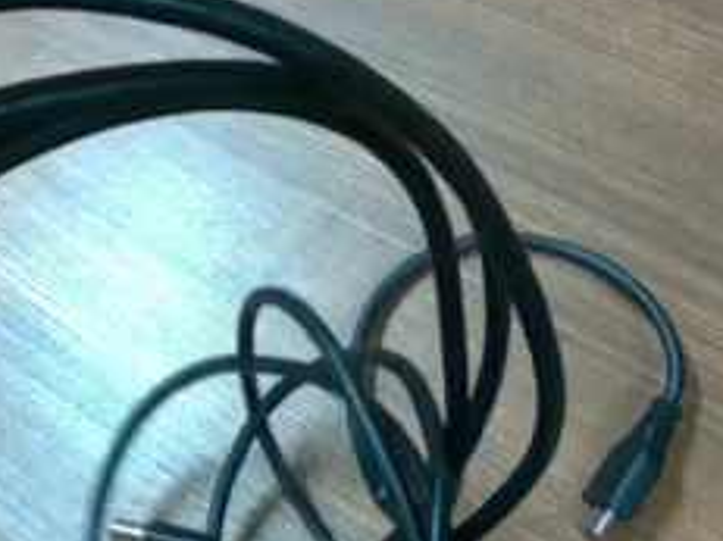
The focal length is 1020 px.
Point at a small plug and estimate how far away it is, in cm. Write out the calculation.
Location: (627, 476)
Edges: (588, 529), (678, 409)
Size in pixels = sqrt((678 - 588)^2 + (529 - 409)^2) = 150 px
Real size ≈ 5.0 cm
Depth = focal length * real size / size in pixels = 1020 * 5.0 / 150 = 34.0 cm
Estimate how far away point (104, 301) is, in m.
0.40
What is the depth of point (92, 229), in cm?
40.9
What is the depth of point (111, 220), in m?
0.41
